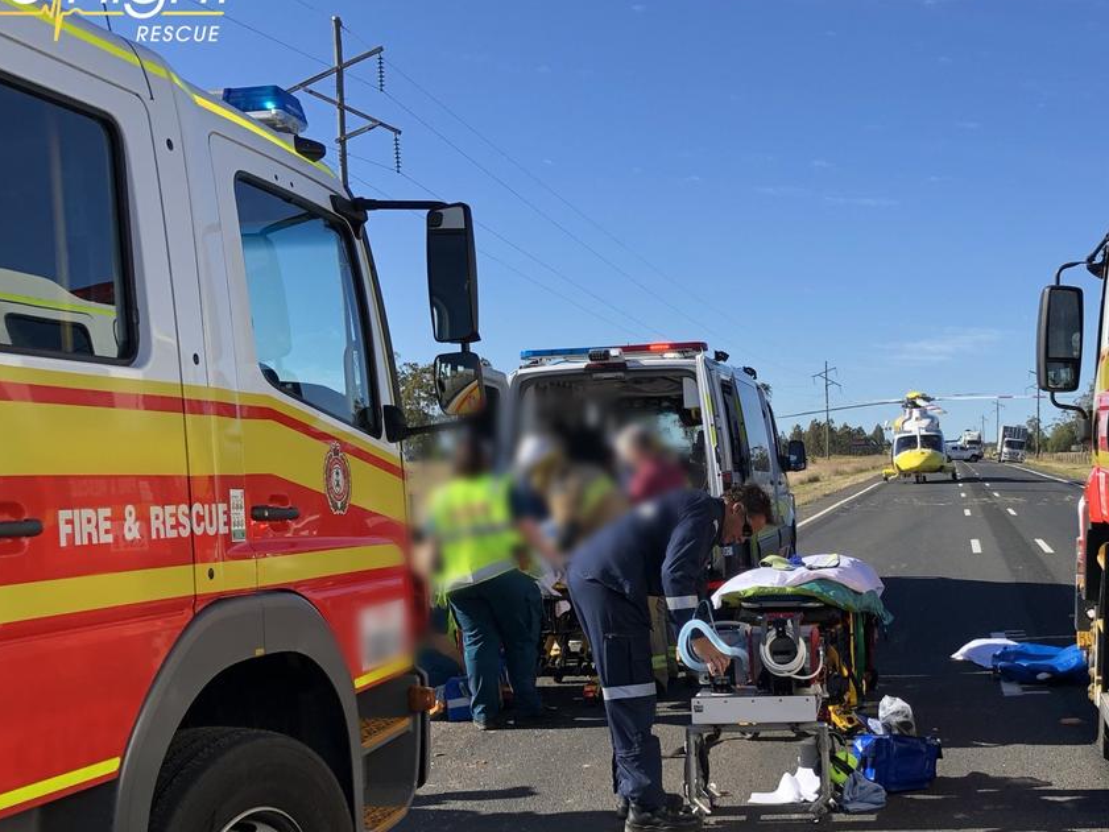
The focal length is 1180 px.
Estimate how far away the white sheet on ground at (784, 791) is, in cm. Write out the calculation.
Edge pixels: (747, 800), (819, 794)
True span ≈ 33.4 cm
Span in the image = sqrt((819 - 747)^2 + (800 - 794)^2) = 72 px
Distance = focal length * true span / span in the image = 1180 * 33.4 / 72 = 547.4 cm
